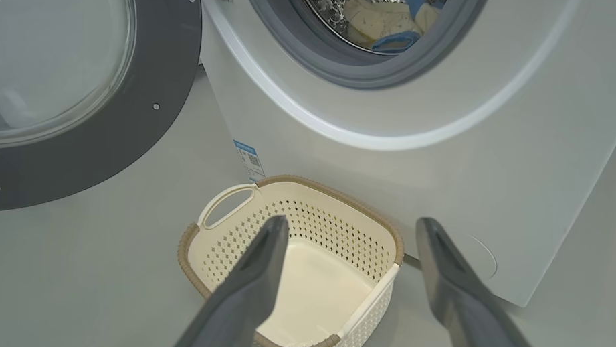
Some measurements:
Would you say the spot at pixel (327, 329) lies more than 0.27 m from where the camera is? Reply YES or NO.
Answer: YES
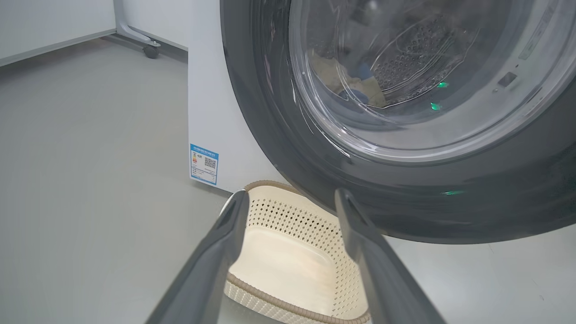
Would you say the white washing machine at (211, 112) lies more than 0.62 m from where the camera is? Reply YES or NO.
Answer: NO
